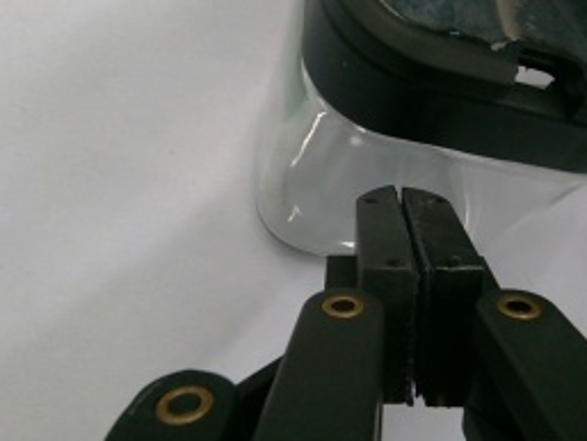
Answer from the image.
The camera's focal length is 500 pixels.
Which is nearer in depth, the spot at pixel (170, 142) or the spot at pixel (110, 362)?
The spot at pixel (110, 362)
Which is nearer in depth, the spot at pixel (21, 366) or the spot at pixel (350, 318)?
The spot at pixel (350, 318)
Which is nearer in depth, the spot at pixel (266, 302) or the spot at pixel (133, 76)?
The spot at pixel (266, 302)
